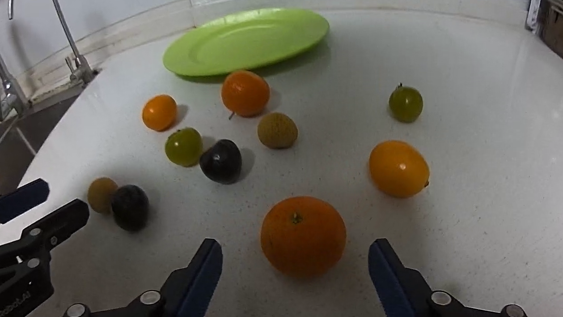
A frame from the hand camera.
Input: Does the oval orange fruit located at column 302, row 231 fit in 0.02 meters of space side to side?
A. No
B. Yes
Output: A
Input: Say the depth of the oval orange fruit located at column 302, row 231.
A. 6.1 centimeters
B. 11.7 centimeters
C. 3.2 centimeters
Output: B
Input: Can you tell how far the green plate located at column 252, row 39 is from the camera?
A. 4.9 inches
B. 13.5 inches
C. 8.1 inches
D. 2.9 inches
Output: B
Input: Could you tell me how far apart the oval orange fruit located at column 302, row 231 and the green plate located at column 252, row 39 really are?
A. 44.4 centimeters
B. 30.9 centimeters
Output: B
